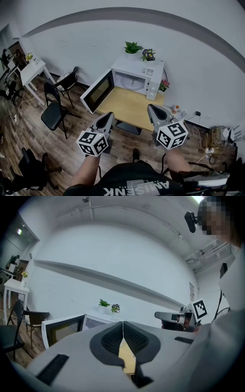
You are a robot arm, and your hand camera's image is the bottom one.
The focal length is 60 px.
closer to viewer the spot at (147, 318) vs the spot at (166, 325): The spot at (166, 325).
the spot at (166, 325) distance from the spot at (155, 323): 983 millimetres.
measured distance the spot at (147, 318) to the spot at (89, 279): 1147 millimetres.
